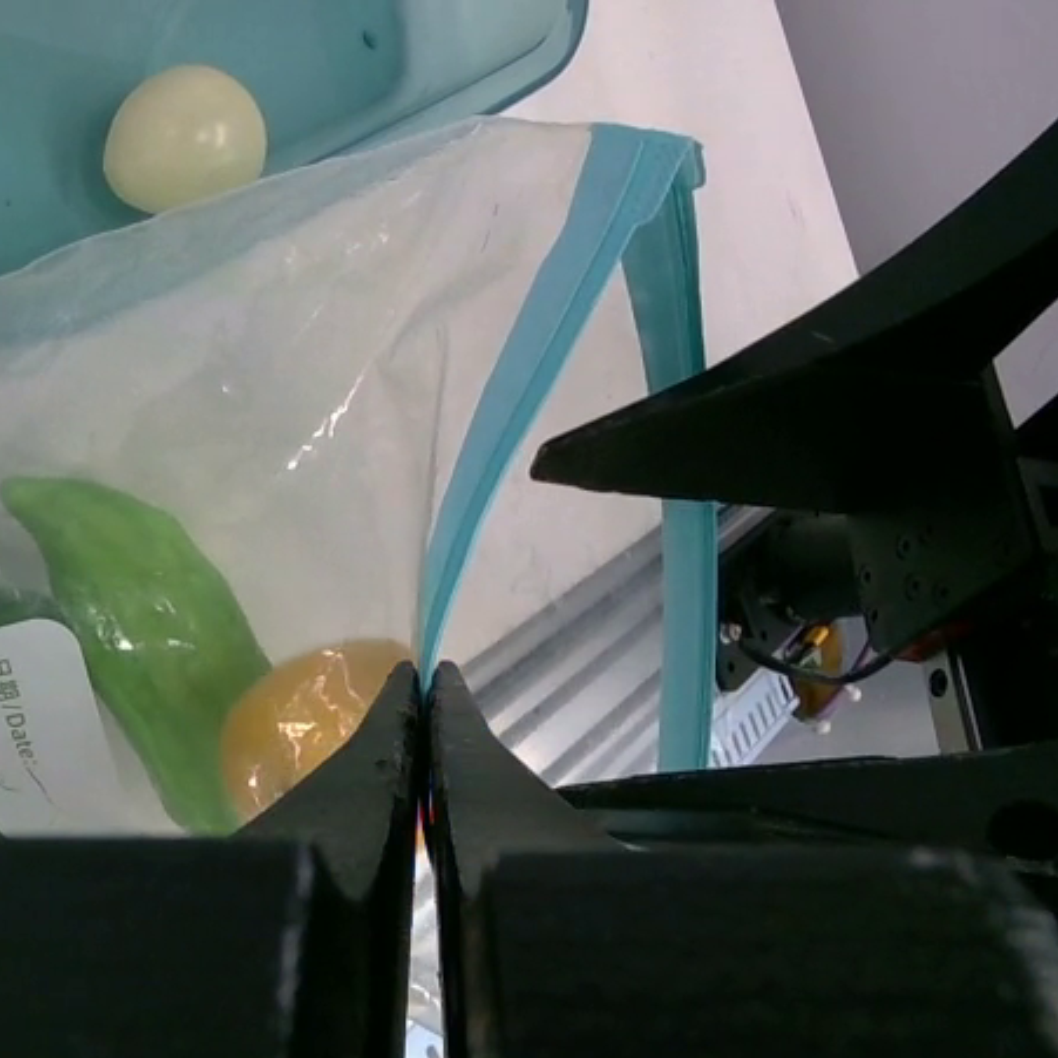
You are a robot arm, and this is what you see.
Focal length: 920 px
(1) Give an estimate of the overall length of the egg @ (186, 139).
[A] 0.059 m
[B] 0.087 m
Solution: A
(2) Depth estimate for the egg @ (186, 139), please.
[A] 0.577 m
[B] 0.308 m
[C] 1.082 m
Solution: B
